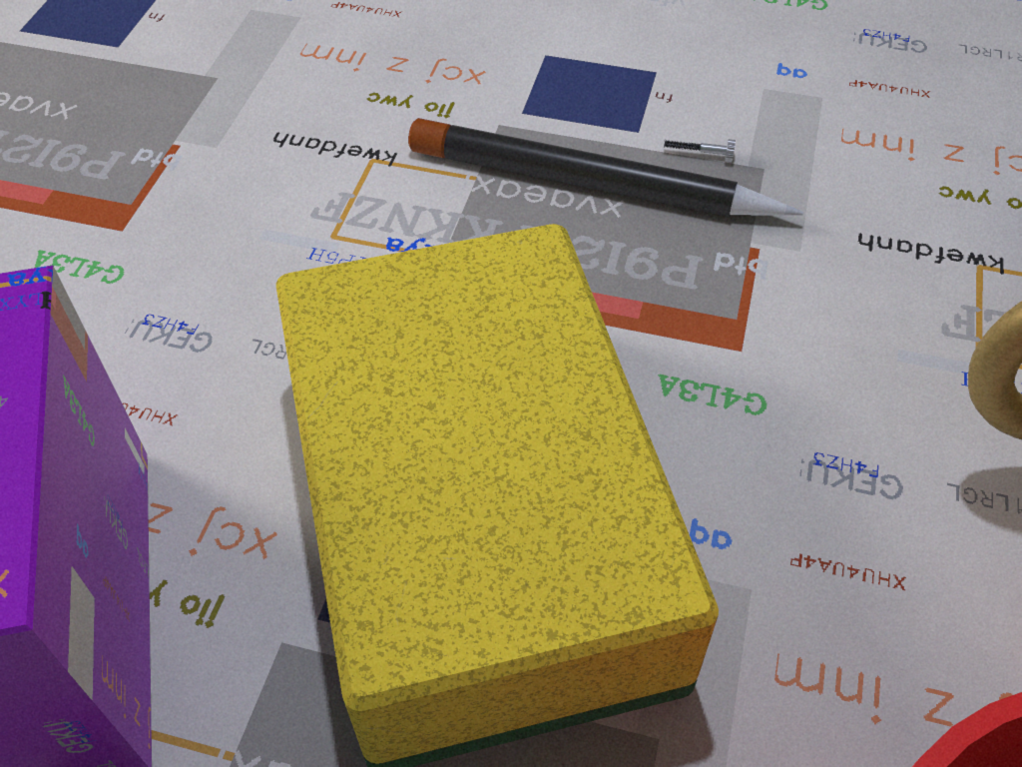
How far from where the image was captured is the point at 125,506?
247 mm

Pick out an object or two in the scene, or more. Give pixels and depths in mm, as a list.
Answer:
- pen (591,170): 331 mm
- bolt (705,148): 344 mm

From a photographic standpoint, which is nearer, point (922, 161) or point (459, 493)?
point (459, 493)

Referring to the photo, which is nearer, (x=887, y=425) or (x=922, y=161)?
(x=887, y=425)

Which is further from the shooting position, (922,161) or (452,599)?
(922,161)

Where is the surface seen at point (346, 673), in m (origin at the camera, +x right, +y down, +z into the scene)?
(-0.031, 0.054, 0.203)

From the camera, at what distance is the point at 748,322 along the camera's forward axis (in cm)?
30.6

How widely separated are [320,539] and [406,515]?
1.8 centimetres

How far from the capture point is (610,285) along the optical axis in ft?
1.03

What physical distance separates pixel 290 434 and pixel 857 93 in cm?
22.4

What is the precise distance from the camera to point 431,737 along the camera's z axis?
0.22 meters

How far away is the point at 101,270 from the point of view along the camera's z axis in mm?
320

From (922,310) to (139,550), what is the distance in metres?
0.22

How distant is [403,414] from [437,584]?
0.139ft

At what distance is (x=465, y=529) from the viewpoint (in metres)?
0.22

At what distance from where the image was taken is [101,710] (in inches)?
7.97

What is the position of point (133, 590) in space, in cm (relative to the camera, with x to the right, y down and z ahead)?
(-8.4, 4.6, 24.1)

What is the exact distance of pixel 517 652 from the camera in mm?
204
